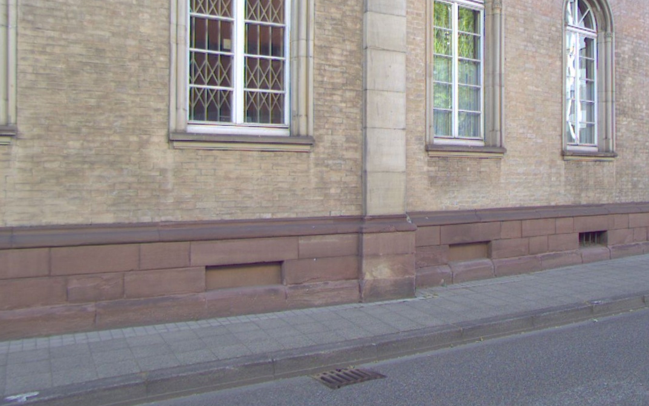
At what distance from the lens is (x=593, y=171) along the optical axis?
994 centimetres

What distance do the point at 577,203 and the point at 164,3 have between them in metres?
7.11

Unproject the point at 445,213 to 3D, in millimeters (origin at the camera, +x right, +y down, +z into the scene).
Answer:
(1631, 140, 7957)

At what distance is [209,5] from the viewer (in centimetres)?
655

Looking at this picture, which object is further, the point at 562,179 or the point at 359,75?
the point at 562,179

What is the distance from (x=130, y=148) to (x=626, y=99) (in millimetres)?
8835

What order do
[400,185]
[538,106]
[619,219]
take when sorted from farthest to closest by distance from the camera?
[619,219], [538,106], [400,185]

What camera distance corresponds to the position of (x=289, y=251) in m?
6.54

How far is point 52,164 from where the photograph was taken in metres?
5.66

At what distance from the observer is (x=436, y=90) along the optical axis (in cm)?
831

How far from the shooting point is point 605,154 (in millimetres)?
10103

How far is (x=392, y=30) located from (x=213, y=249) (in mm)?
3153

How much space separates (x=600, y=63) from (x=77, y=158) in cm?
865

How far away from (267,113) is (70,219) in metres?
3.24

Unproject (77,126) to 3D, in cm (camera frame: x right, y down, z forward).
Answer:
(-230, -69, 574)

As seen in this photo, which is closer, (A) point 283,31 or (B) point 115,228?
(B) point 115,228

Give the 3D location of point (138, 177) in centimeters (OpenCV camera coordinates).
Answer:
(-181, -25, 597)

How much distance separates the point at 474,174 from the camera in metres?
8.33

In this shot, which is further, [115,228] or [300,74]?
[300,74]

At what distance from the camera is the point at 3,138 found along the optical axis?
5477 mm

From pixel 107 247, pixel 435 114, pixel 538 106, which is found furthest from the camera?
pixel 538 106

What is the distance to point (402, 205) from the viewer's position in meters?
7.67

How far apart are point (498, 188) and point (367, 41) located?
317 centimetres
